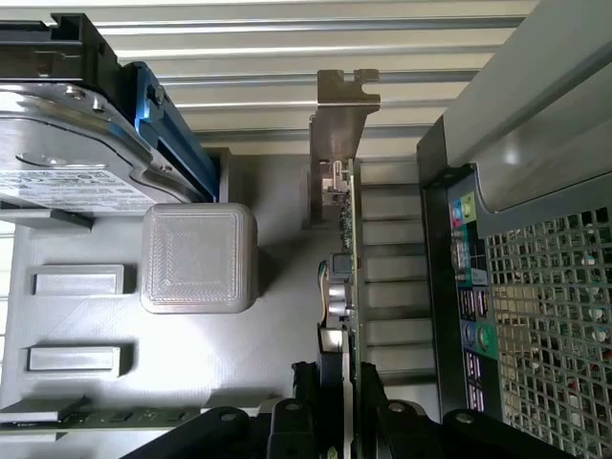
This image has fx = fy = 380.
### how far away is pixel (414, 50) from the camera in this shot
Tell me briefly.
About 26.2 cm from the camera.

### Tell me: pixel (315, 321) or pixel (45, 164), which is nearer the camera? Answer in a sentence.
The closer one is pixel (45, 164).

### Less than 9.1 cm between the lens and pixel (78, 295)?
no

### Between pixel (87, 326) and pixel (417, 224), how far is it? Tell me briefly.
About 21.3 cm.

